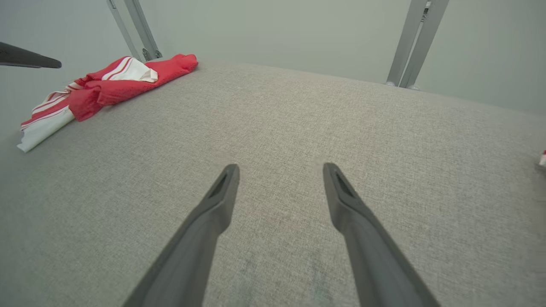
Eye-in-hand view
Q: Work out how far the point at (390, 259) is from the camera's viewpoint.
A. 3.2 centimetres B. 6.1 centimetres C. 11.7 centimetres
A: B
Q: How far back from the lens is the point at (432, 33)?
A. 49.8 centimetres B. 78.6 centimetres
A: A
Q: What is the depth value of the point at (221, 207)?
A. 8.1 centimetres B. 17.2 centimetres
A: A
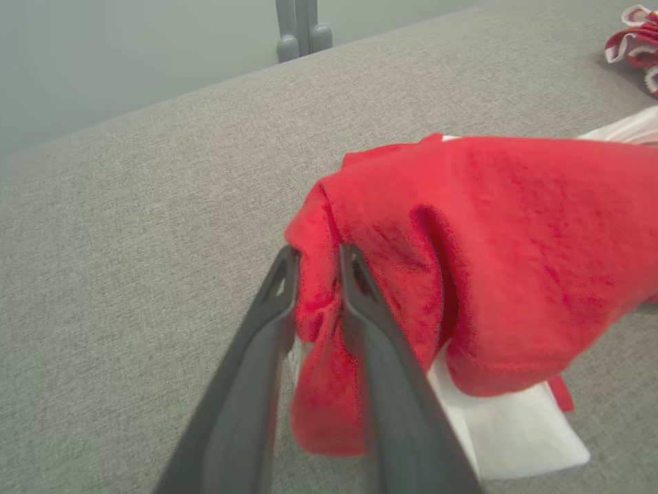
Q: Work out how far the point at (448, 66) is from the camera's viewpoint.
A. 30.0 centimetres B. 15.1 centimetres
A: A
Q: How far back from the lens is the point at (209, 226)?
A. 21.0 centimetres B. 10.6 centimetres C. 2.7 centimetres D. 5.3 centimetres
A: A
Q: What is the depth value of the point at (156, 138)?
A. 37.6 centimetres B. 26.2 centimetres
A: B
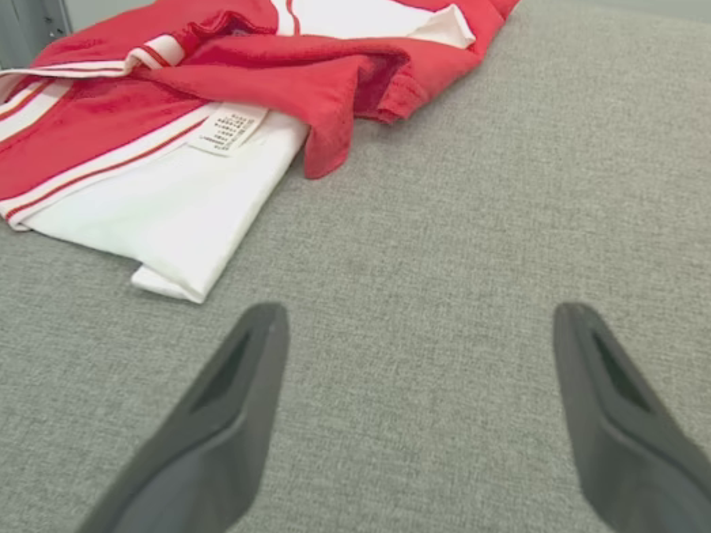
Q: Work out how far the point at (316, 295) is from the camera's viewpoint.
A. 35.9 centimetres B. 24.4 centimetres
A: B
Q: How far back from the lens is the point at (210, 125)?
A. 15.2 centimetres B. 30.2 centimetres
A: B
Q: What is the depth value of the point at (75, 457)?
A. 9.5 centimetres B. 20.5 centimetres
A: B
